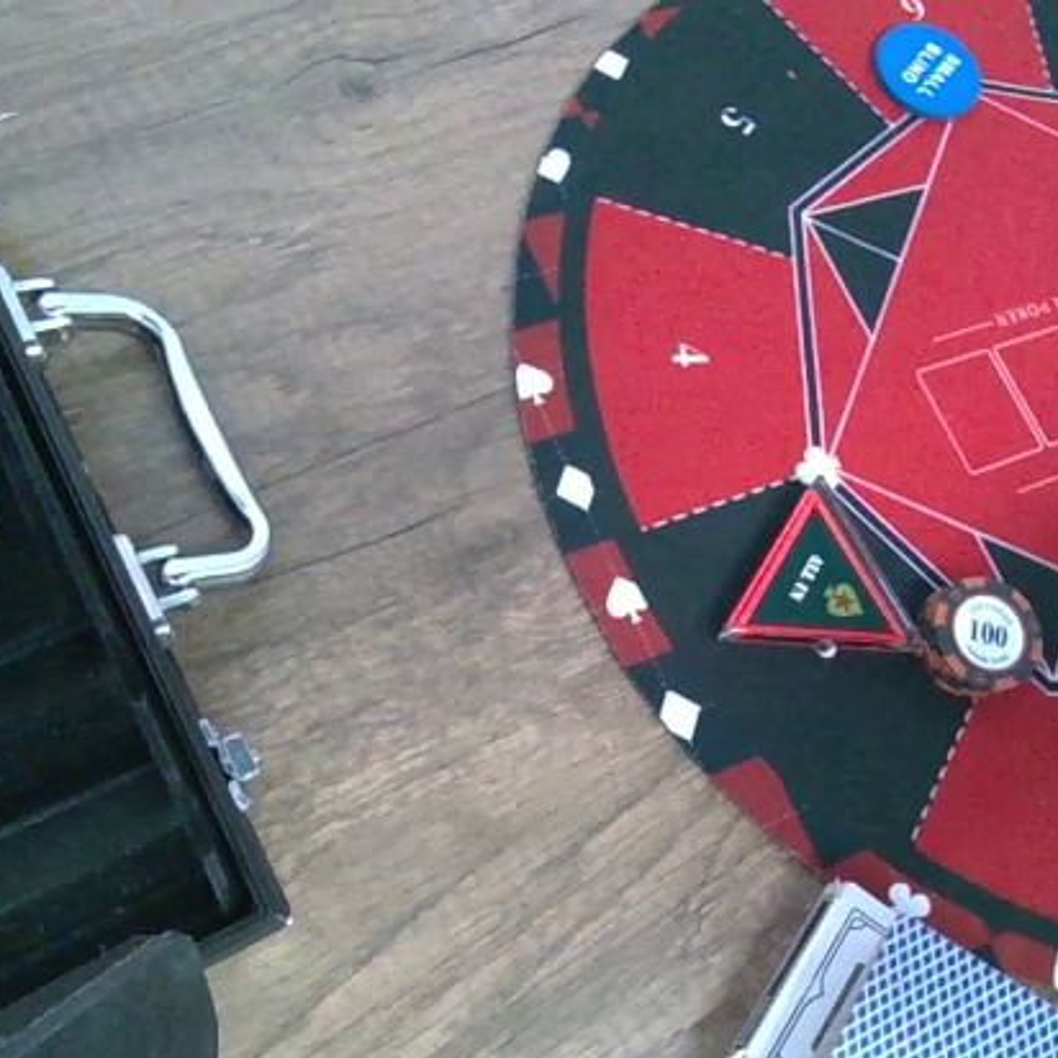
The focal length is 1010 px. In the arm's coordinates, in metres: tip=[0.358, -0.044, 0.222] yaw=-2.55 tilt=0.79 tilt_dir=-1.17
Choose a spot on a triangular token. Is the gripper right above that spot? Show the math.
Triangular token: pixel (817, 589)
Spot straight below the gripper: (535, 981)
Gap right in the picture ≈ 0.090 m
Gap up in the picture ≈ 0.125 m
Picture right, in the arm's axes = (cos(yaw), sin(yaw)) = (cos(-2.55), sin(-2.55)) = (-0.830, -0.558)
Picture up, in the arm's axes = (-sin(yaw), cos(yaw)) = (0.558, -0.830)
Move = gap right × picture right + gap up × picture up = 0.090 × (-0.830, -0.558) + 0.125 × (0.558, -0.830) = (-0.005, -0.154) m
New position = tip + move = (0.358, -0.044) + (-0.005, -0.154) = (0.353, -0.198) m
Distance to move = √((-0.005)² + (-0.154)²) = 0.154 m
Lined up (within 0.02 m)? 0.154 ≥ 0.02, so no
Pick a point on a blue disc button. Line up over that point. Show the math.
Blue disc button: pixel (925, 65)
Spot straight below the gripper: (535, 981)
Gap right in the picture ≈ 0.151 m
Gap up in the picture ≈ 0.370 m
Picture right, in the arm's axes = (cos(yaw), sin(yaw)) = (cos(-2.55), sin(-2.55)) = (-0.830, -0.558)
Picture up, in the arm's axes = (-sin(yaw), cos(yaw)) = (0.558, -0.830)
Move = gap right × picture right + gap up × picture up = 0.151 × (-0.830, -0.558) + 0.370 × (0.558, -0.830) = (0.081, -0.391) m
New position = tip + move = (0.358, -0.044) + (0.081, -0.391) = (0.439, -0.435) m
Distance to move = √(0.081² + (-0.391)²) = 0.399 m
Lined up before moving (within 0.02 m)? 0.399 ≥ 0.02, so no
